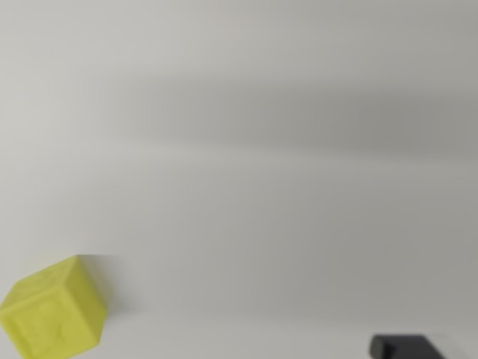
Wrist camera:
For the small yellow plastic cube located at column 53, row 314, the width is 7 cm.
